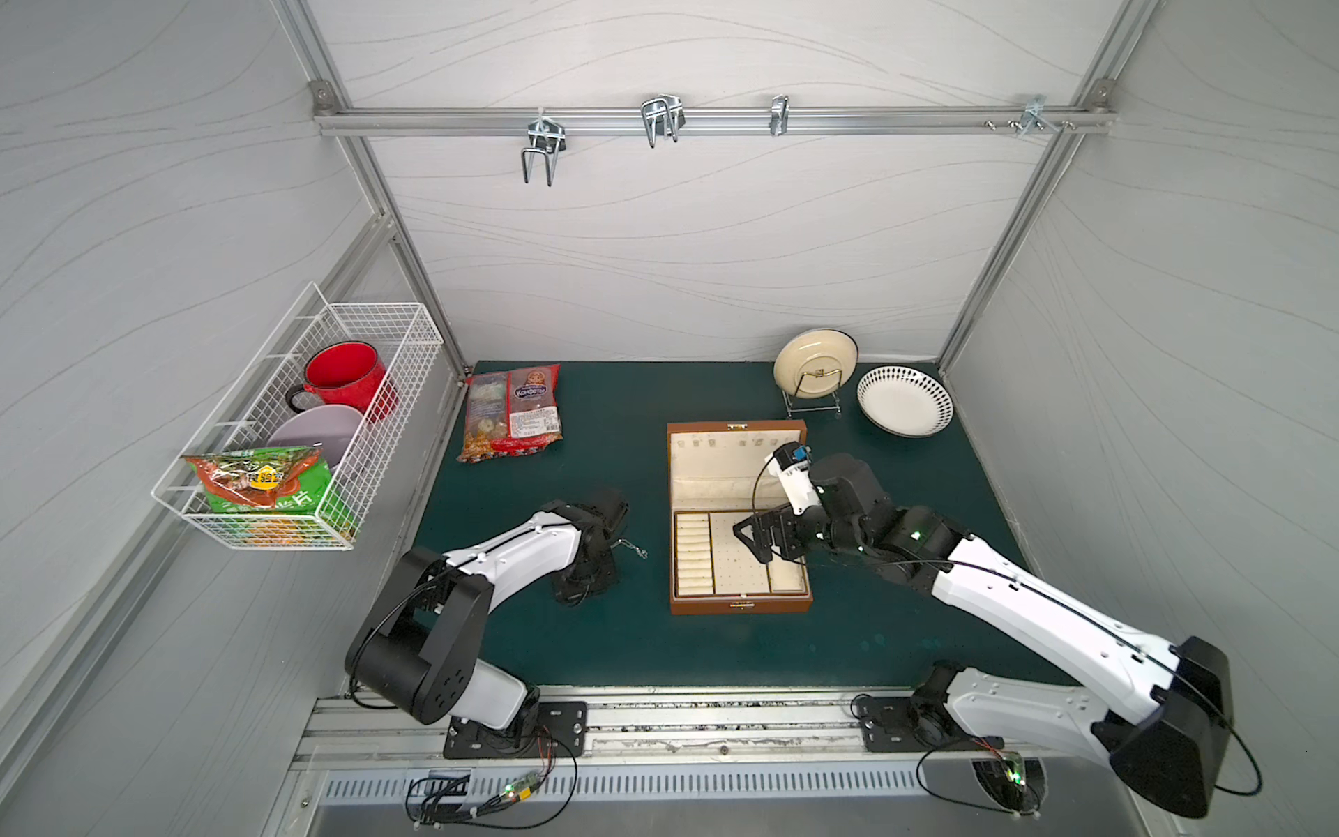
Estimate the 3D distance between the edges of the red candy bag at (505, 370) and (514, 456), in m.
0.21
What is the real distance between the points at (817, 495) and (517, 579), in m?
0.35
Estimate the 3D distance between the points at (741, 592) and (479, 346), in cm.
83.9
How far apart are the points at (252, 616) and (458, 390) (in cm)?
67.4
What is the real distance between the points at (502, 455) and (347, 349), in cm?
41.7
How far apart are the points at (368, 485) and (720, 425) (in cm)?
49.8
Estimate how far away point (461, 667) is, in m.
0.45
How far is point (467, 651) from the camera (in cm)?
45.4
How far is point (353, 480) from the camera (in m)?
0.60
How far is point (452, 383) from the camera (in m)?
1.25
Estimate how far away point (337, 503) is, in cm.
56.9
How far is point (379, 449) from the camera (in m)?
0.65
